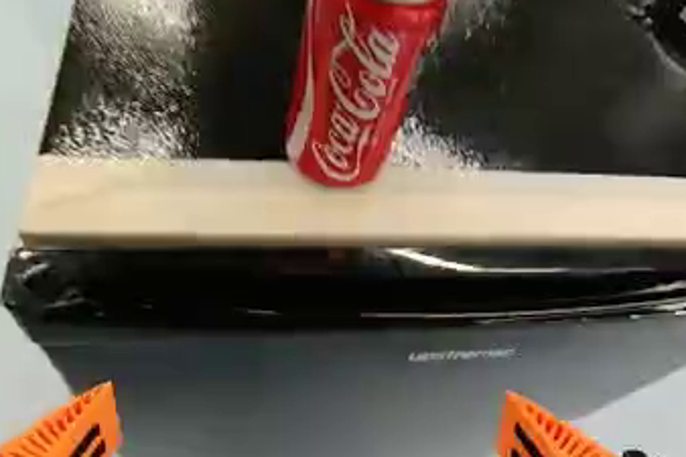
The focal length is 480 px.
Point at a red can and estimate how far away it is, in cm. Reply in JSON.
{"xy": [366, 63], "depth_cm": 20.5}
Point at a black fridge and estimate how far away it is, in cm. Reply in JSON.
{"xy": [317, 395], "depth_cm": 34.0}
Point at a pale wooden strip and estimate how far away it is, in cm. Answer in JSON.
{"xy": [173, 198], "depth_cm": 25.2}
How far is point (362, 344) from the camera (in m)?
0.273
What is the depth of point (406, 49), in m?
0.202
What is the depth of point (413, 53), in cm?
20.7
